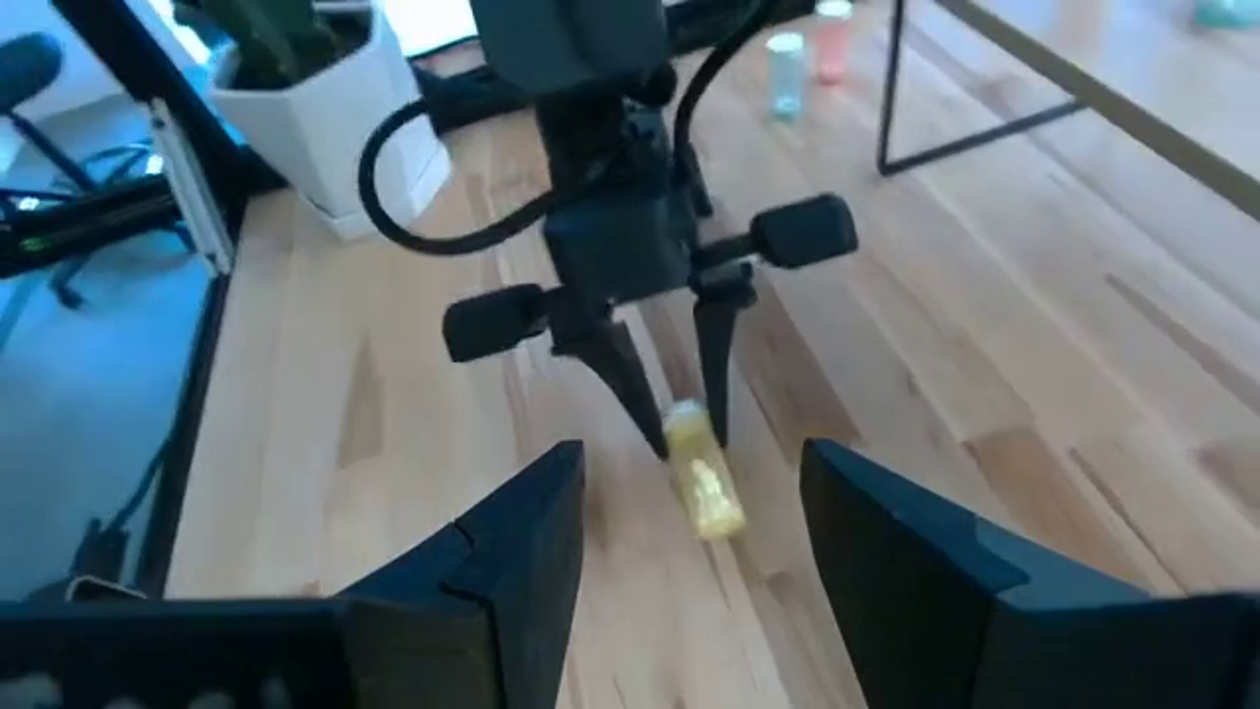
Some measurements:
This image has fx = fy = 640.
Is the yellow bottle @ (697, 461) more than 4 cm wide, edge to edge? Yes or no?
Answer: no
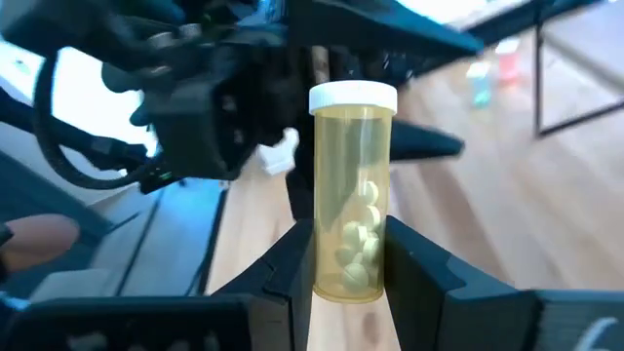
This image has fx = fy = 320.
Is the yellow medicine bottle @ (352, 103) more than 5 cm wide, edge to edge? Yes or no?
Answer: no
